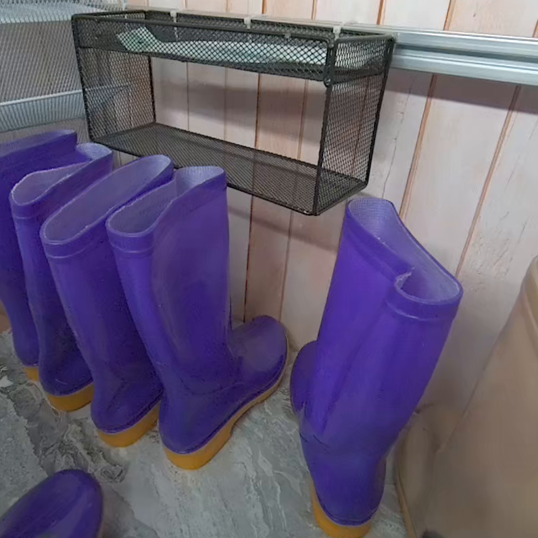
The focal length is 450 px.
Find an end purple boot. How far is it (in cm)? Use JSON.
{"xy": [219, 368], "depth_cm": 47.1}
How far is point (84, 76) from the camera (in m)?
0.540
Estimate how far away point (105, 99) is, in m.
0.574
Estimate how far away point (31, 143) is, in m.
0.504
